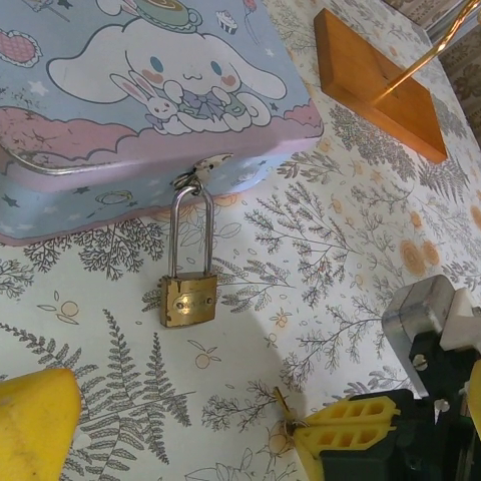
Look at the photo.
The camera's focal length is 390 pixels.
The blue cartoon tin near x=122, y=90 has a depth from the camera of 15.5 centimeters.
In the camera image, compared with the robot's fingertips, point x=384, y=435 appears lower.
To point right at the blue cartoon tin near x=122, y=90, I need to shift 5.9 centimeters to the left and 5.8 centimeters up.
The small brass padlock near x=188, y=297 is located 11.6 centimeters from the end effector's fingertips.
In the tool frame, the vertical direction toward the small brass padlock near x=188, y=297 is down.
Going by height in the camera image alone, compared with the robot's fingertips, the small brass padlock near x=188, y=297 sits higher.
